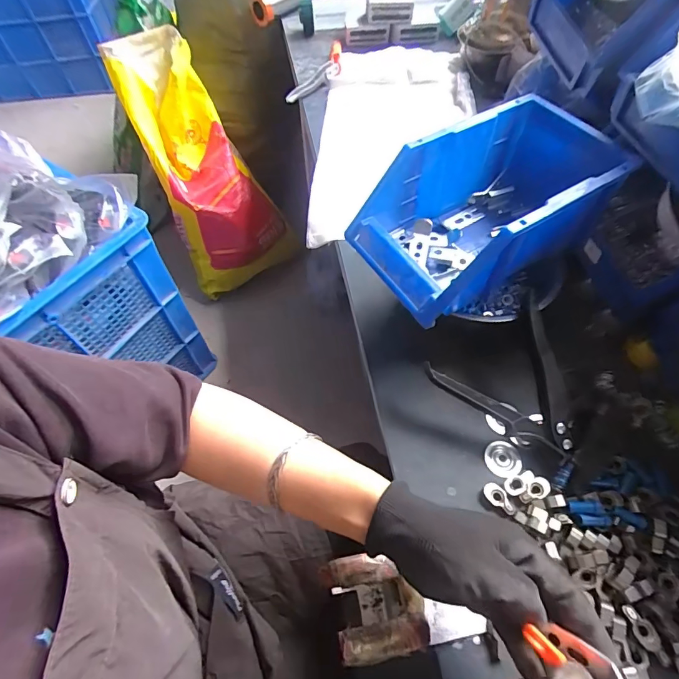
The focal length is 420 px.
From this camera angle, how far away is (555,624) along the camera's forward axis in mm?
268

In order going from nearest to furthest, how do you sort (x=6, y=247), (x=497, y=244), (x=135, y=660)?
(x=135, y=660) < (x=497, y=244) < (x=6, y=247)

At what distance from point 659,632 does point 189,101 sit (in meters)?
1.292

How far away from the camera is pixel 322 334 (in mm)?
1327

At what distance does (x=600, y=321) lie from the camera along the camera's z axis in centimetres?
51.9

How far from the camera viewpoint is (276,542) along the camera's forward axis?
1.612 feet

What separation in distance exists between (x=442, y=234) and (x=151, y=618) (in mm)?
460

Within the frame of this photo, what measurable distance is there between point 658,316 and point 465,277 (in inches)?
9.22

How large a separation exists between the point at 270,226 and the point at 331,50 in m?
0.454

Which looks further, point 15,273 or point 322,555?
point 15,273

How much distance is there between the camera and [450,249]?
0.483 m

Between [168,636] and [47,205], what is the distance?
2.121 ft

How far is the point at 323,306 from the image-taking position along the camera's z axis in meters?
1.279

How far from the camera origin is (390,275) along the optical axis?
0.440 meters

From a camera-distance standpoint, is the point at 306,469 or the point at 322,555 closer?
the point at 306,469

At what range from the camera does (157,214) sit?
56.02 inches

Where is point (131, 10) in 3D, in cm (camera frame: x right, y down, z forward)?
(-51.7, -81.8, 104.7)

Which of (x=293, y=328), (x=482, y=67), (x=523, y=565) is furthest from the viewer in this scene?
(x=293, y=328)

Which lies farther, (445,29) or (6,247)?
(445,29)

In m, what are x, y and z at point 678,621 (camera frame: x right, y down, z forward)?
(0.275, 0.229, 0.341)

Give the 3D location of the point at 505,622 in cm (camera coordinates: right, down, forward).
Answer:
(10.8, 18.5, 27.4)

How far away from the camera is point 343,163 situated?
3.259 ft

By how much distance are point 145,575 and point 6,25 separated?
231.7cm
